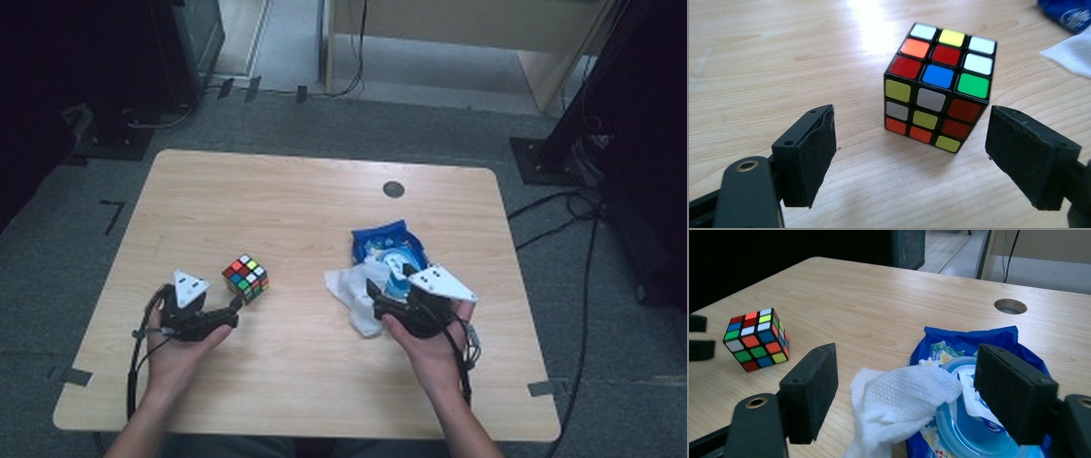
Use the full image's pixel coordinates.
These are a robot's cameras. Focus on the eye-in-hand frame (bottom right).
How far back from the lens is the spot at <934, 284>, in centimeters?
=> approximately 42 cm
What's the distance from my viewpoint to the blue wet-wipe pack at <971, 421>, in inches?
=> approximately 7 in
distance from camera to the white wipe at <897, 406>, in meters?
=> approximately 0.18 m
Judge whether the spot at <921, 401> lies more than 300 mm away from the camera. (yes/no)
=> no
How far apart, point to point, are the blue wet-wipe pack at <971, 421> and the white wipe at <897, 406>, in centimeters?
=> approximately 6 cm
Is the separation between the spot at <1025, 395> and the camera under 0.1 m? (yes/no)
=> yes
